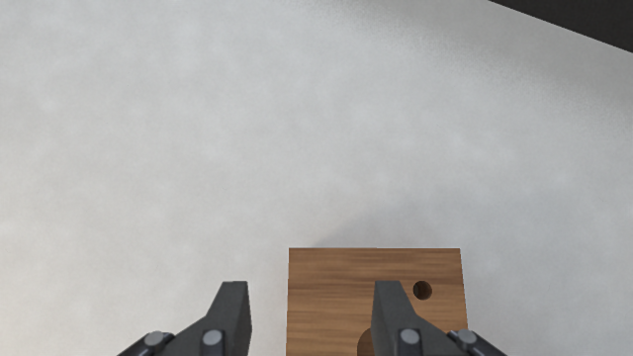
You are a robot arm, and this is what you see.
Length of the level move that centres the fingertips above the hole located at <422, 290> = 7.0 cm
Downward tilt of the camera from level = 73 degrees
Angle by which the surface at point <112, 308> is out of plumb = 90 degrees
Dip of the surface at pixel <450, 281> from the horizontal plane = 0 degrees
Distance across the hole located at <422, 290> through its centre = 1.4 cm
